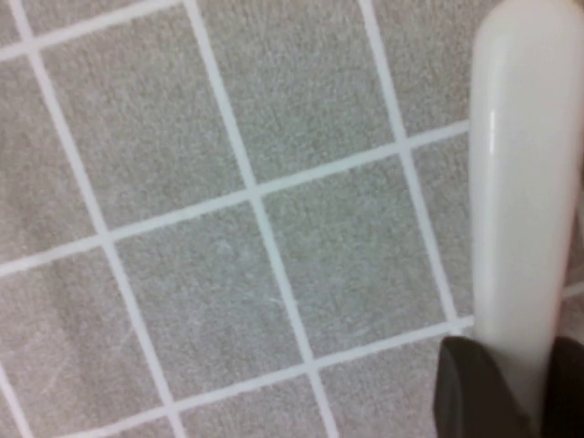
- the pale handle located at column 520, row 182 depth from viewpoint: 10cm.
- point column 375, row 231 depth (from camera): 14cm.
- the pale handle located at column 520, row 182 ↔ point column 404, row 20 distance: 5cm.
